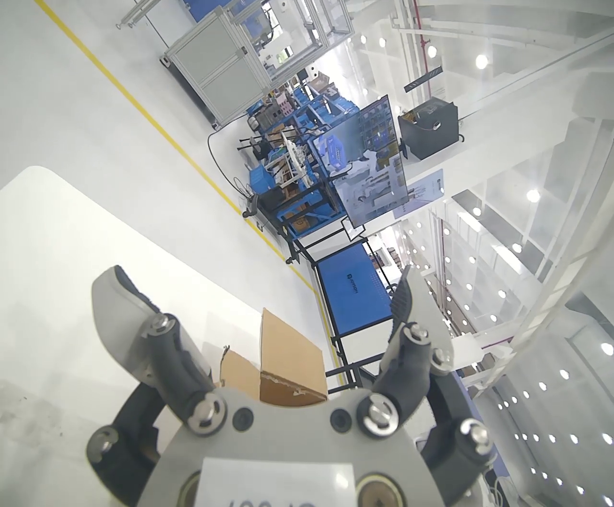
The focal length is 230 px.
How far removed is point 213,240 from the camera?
186.6cm

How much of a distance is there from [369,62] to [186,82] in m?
4.185

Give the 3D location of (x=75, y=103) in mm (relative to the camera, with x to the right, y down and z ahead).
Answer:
(-1248, -879, 1197)

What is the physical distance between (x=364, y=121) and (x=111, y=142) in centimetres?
214.7

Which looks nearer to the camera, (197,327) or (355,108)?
(197,327)

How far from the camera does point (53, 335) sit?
28.0 cm

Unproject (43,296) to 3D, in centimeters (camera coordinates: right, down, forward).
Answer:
(-33.8, 5.3, 28.7)

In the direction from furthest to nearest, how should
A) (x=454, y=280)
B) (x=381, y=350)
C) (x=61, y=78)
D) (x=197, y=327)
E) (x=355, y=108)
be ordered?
(x=454, y=280)
(x=355, y=108)
(x=381, y=350)
(x=61, y=78)
(x=197, y=327)

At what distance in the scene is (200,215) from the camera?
6.080 feet

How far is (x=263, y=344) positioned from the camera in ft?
1.377

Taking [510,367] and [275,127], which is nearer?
[275,127]

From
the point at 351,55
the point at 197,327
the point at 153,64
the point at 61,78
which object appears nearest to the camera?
the point at 197,327

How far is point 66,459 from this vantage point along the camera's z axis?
0.757 feet

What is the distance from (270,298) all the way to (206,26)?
286.0cm

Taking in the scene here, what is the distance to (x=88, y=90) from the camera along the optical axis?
1312 mm

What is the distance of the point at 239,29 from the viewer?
2248 mm

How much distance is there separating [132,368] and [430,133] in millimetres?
4094

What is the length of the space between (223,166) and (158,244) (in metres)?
1.633

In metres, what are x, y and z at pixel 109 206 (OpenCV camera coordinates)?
(-0.963, -0.269, 1.163)

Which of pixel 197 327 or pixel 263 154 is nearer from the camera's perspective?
pixel 197 327

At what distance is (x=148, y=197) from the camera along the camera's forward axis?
144.1cm

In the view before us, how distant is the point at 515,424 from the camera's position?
4.726m

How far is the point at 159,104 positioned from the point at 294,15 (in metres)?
2.006
